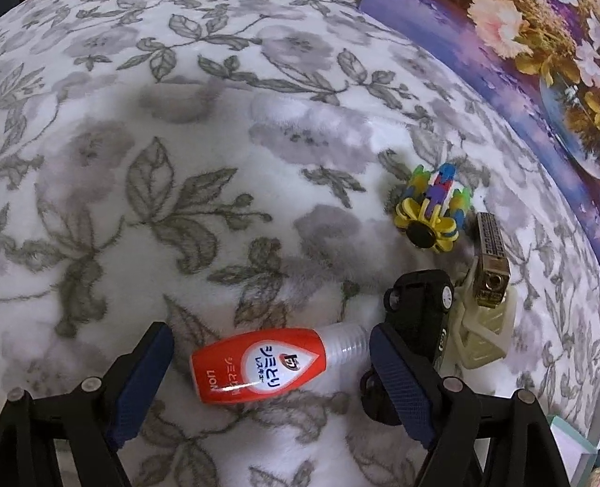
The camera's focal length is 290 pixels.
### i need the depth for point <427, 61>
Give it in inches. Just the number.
9.8

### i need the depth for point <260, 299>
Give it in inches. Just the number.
4.9

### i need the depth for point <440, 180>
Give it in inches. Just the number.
5.4

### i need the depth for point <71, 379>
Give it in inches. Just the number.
3.4

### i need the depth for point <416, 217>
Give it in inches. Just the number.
5.5

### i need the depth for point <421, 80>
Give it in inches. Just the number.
8.9

